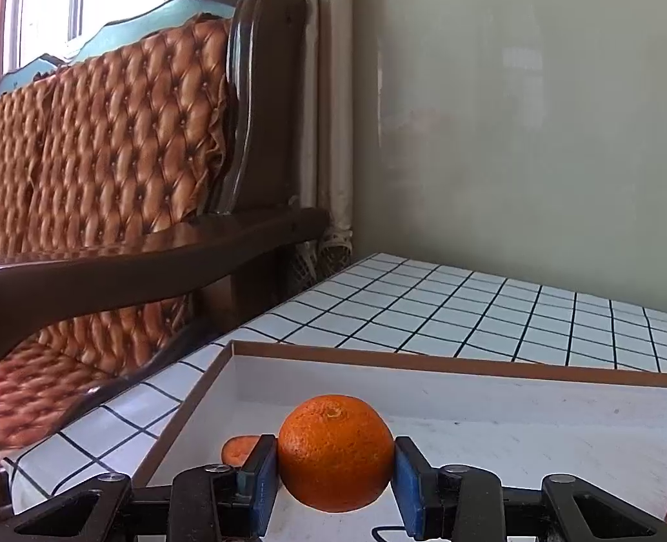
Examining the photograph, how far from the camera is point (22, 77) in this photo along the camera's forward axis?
93.5 cm

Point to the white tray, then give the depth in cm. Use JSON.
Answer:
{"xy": [466, 366], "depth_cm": 28.7}

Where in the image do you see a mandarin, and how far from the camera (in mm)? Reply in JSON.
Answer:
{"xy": [334, 453], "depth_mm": 125}

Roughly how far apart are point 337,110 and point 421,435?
51.5 centimetres

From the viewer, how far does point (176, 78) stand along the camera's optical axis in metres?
0.62

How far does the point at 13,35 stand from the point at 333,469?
1.95 meters

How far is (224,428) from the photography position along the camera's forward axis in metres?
0.26

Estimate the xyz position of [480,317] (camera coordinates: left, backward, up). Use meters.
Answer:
(-0.152, -0.481, -0.045)

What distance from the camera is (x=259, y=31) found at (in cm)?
56.5

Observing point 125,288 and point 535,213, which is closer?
point 125,288

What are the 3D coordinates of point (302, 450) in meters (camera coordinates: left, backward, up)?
(0.009, -0.127, -0.050)

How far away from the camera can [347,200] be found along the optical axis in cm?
70.9

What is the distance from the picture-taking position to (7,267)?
27.9 cm

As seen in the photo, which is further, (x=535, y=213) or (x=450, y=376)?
(x=535, y=213)

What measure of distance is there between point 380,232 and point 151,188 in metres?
0.34

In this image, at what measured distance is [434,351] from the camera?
400 millimetres

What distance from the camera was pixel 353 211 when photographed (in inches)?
29.26

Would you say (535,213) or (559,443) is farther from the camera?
(535,213)

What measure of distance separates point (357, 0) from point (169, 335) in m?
0.56
